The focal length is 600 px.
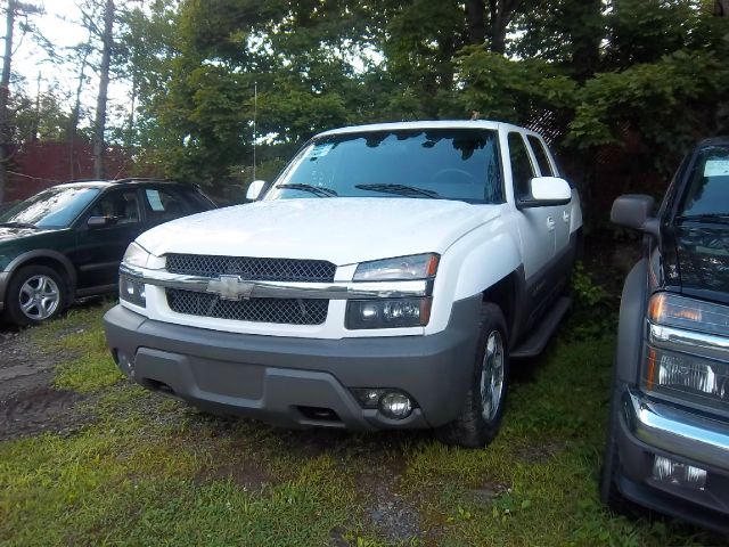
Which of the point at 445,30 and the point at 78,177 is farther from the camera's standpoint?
the point at 78,177

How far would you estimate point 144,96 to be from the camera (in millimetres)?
21281

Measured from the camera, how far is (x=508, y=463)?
307 centimetres

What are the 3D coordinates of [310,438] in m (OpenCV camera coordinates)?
(-0.30, 0.92, 3.36)

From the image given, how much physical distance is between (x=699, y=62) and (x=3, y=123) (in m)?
12.3

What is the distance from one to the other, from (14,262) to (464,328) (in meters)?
5.15

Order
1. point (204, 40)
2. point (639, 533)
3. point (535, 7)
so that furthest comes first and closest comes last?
point (204, 40) → point (535, 7) → point (639, 533)

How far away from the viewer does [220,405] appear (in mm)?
2787

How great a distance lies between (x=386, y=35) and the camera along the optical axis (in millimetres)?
7695

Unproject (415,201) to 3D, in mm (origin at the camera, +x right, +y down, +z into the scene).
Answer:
(296, -422, 3516)

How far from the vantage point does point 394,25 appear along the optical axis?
7180 millimetres

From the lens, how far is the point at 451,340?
2602 mm

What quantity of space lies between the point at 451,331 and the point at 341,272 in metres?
0.54

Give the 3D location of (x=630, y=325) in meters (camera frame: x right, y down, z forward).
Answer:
(1.09, 0.21, 2.47)

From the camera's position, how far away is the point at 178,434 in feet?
11.4

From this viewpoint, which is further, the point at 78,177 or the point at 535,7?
the point at 78,177

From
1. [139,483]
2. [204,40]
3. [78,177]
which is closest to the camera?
[139,483]

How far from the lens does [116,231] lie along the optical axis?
691cm

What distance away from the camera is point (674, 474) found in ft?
6.82

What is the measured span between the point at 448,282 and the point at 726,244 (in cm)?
118

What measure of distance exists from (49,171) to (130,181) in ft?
37.7

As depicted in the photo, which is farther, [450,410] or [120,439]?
[120,439]

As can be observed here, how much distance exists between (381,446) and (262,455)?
2.07ft
